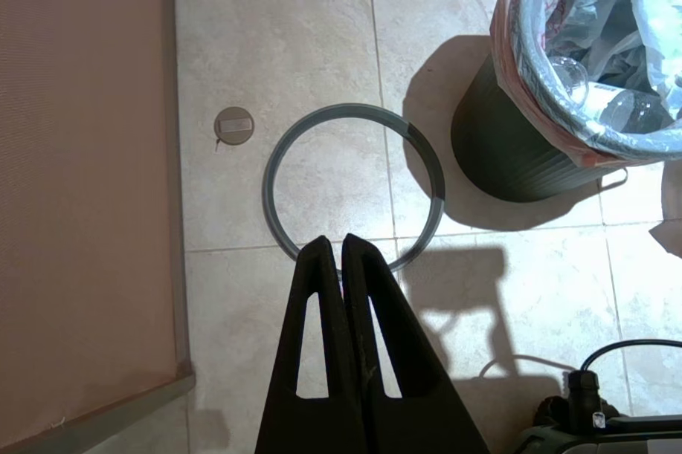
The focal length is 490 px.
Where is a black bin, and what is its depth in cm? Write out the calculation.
Pixel: (510, 163)
Endpoints: (459, 102), (565, 192)
Span in pixels = √((565 − 459)² + (192 − 102)²) = 139 px
Real span ≈ 18.3 cm
Distance from the camera = focal length × real span / span in pixels = 490 × 18.3 / 139 = 64.5 cm
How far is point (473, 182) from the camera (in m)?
0.708
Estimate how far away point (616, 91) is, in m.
0.550
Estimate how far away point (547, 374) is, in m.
0.672
